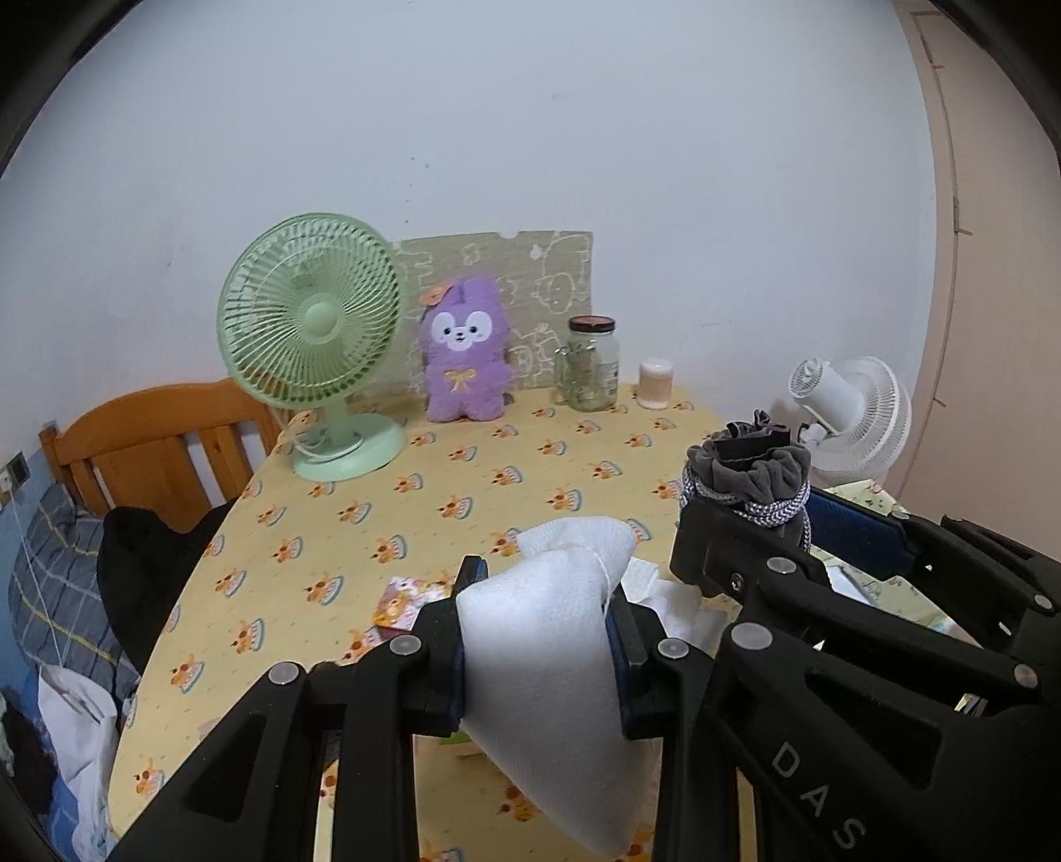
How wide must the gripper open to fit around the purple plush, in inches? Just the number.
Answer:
4.8
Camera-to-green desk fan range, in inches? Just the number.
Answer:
13.4
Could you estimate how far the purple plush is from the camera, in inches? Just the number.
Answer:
22.7
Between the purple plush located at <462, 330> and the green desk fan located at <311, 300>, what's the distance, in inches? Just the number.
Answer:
10.4
